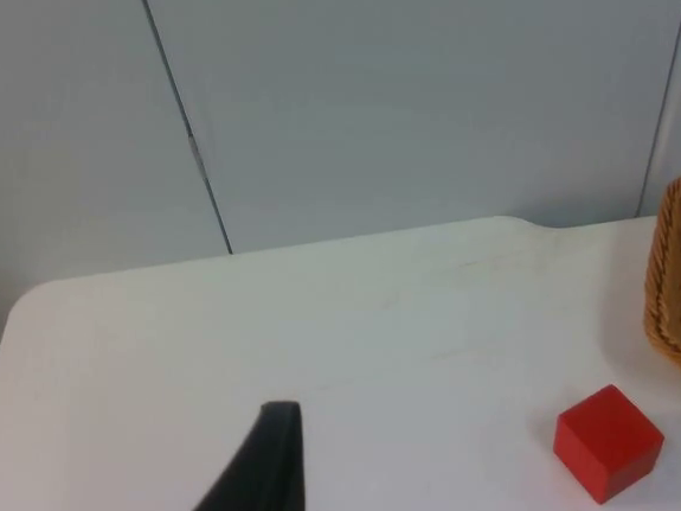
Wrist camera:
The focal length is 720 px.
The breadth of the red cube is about 6.4 centimetres.
